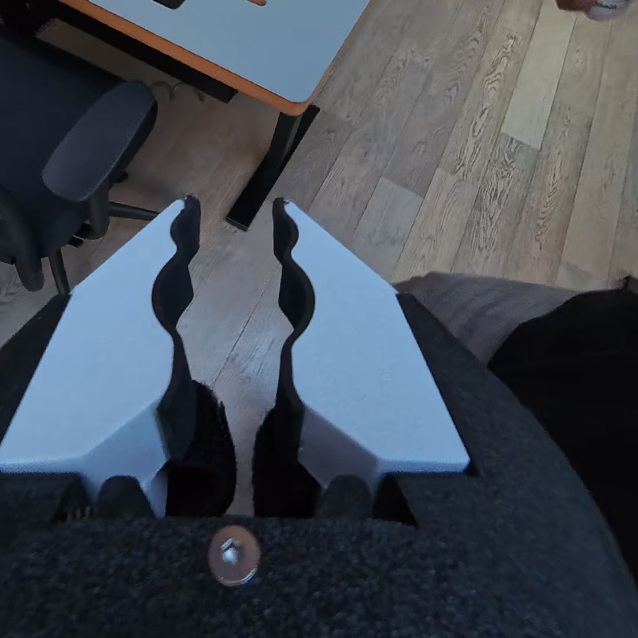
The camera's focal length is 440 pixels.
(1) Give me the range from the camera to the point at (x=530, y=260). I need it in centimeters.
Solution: 160.6
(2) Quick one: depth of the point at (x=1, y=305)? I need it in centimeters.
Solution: 105.7
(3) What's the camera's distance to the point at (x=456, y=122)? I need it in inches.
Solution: 66.8
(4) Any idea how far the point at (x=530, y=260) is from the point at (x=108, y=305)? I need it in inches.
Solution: 66.9
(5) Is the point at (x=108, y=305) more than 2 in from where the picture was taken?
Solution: yes
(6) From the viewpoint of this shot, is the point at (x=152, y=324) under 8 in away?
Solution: yes
